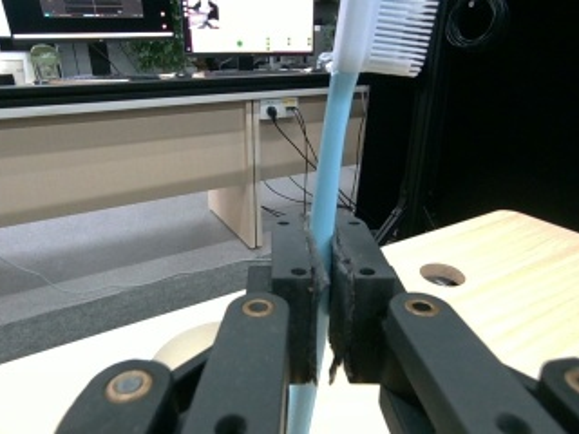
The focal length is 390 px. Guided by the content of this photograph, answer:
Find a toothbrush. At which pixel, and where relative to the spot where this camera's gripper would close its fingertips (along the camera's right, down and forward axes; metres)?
(332, 152), offset (0.002, -0.023, -0.021)

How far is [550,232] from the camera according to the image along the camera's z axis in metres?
0.553

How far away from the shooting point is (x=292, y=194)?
2347 mm

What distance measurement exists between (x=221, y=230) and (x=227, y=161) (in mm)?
548

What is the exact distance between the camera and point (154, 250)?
1856 mm

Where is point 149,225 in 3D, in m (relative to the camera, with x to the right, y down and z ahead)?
(-0.758, 0.044, 2.111)

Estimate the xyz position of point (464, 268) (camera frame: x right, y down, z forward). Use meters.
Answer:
(0.206, 0.061, 0.466)

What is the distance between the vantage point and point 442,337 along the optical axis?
2.50 inches

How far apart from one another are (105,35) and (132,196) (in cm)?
69.0

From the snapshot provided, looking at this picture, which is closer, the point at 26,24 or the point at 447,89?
the point at 447,89

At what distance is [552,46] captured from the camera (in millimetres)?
1060

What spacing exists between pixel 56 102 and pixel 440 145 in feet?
3.881

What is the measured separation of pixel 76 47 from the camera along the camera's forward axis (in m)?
1.613

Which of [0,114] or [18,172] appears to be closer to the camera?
[0,114]

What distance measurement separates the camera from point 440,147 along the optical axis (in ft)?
4.617

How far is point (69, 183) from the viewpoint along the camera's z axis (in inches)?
52.62

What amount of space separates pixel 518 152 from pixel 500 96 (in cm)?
18.0

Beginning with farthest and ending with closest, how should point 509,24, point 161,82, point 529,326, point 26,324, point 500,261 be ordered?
point 26,324 > point 509,24 > point 161,82 > point 500,261 > point 529,326
